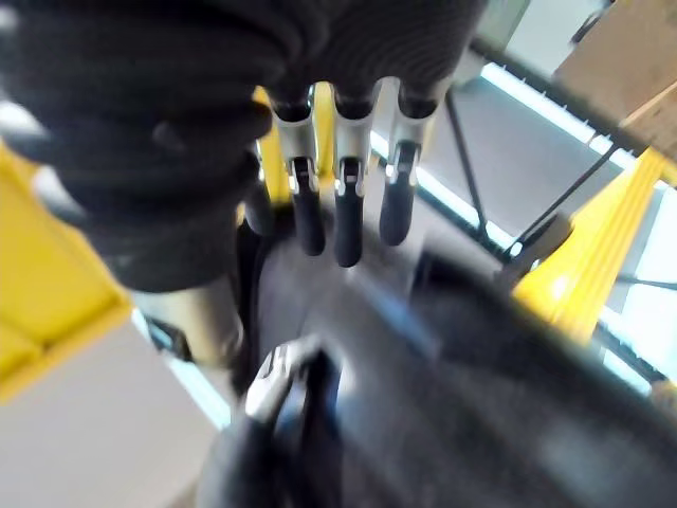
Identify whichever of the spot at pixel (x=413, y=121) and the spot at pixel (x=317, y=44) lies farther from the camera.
spot at pixel (x=413, y=121)
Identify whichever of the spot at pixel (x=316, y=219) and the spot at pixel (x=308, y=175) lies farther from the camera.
spot at pixel (x=316, y=219)
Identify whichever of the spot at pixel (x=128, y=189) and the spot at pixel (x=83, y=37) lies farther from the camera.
spot at pixel (x=128, y=189)
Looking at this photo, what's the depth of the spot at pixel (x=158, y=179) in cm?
6.1
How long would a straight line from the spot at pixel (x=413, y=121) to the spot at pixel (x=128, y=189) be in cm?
8.9
